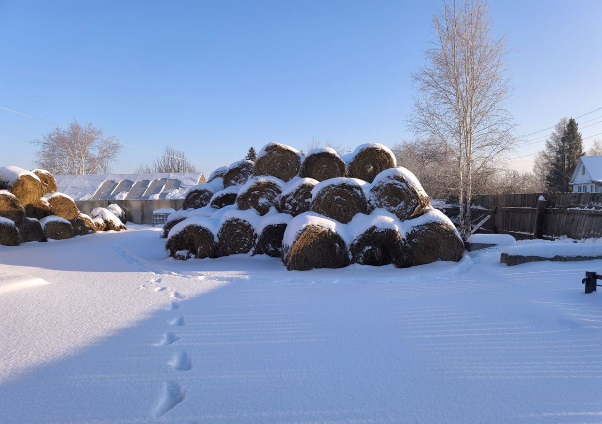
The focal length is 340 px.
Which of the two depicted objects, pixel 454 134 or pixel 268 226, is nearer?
pixel 268 226

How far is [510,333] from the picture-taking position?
342 centimetres

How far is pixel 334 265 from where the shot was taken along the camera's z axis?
718cm

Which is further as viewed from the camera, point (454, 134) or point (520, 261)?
point (454, 134)

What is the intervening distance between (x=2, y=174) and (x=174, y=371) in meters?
14.2

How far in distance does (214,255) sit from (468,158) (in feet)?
28.9

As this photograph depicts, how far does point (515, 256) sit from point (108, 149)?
44191 mm

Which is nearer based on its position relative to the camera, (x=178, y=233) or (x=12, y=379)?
(x=12, y=379)

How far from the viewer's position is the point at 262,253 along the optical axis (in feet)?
28.1

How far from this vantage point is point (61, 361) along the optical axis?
9.49 ft

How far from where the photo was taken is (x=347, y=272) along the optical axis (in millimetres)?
6754

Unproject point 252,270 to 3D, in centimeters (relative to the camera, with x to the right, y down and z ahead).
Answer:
(-102, 121, 716)

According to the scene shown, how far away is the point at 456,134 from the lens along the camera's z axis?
39.2ft

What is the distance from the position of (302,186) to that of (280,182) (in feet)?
3.66

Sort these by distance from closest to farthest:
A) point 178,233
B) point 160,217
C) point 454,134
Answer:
1. point 178,233
2. point 454,134
3. point 160,217

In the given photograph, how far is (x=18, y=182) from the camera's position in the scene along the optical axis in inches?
488

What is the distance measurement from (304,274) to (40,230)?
11.5 meters

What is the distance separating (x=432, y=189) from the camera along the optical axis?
13602 millimetres

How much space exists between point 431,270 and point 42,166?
48128 mm

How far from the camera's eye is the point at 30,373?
2676mm

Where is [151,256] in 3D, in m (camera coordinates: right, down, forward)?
(-3.97, 1.18, 9.09)

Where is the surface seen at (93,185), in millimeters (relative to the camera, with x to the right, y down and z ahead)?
(-16266, -2082, 26875)

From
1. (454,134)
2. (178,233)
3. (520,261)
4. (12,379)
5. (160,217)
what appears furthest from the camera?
(160,217)
